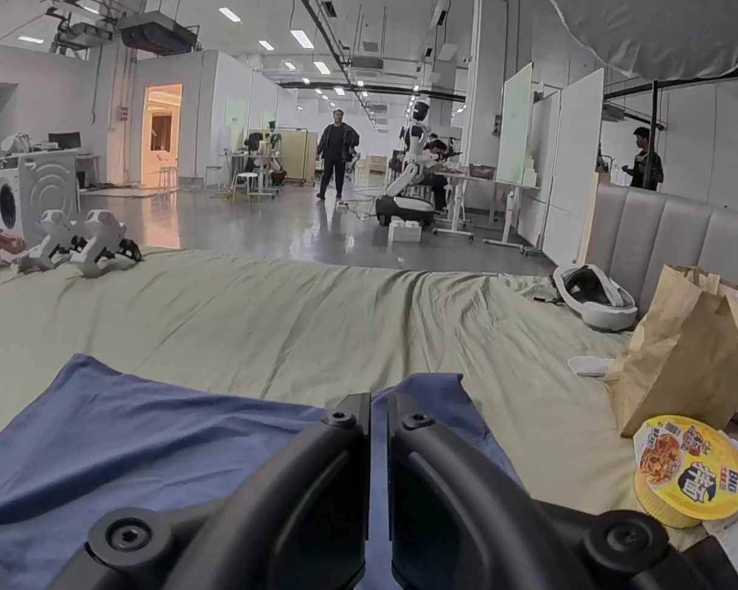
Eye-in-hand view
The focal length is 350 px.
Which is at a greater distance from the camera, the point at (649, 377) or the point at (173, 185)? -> The point at (173, 185) is more distant.
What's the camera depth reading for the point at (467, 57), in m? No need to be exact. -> The depth is 5.6 m.
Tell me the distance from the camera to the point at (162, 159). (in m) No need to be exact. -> Roughly 6.1 m from the viewpoint.
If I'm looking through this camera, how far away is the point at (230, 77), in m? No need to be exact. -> 5.9 m or so.
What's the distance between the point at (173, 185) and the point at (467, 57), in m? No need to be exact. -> Straight line: 6.6 m.
